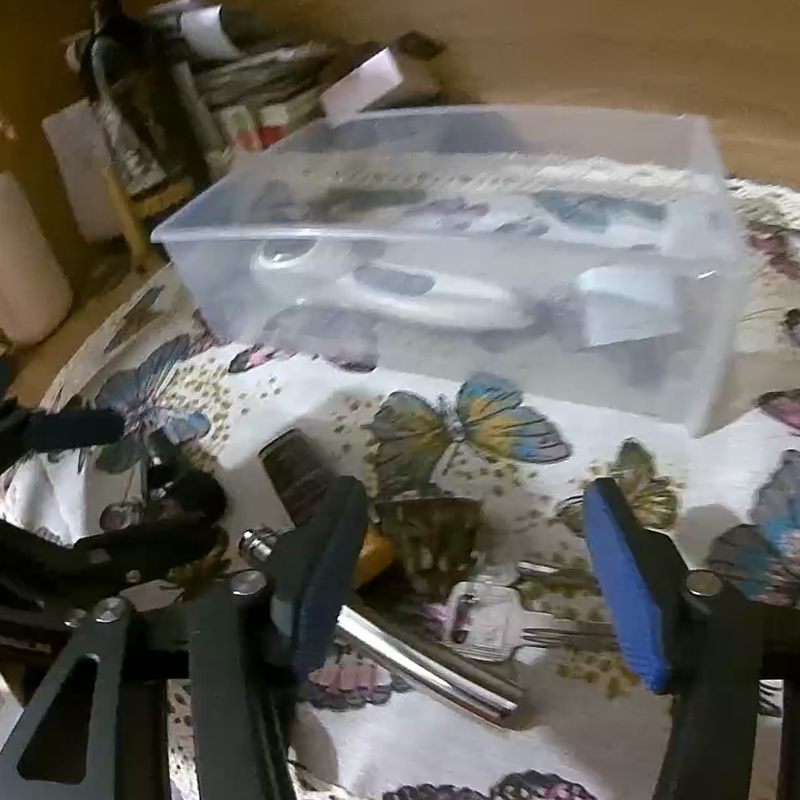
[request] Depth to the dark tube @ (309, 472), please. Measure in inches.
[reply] approximately 6.6 inches
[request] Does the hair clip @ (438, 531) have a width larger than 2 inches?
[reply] no
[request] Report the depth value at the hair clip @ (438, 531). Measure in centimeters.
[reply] approximately 14.3 centimeters
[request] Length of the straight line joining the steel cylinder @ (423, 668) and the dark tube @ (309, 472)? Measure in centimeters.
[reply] approximately 8.4 centimeters
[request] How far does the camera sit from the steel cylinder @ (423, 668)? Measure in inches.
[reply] approximately 4.4 inches
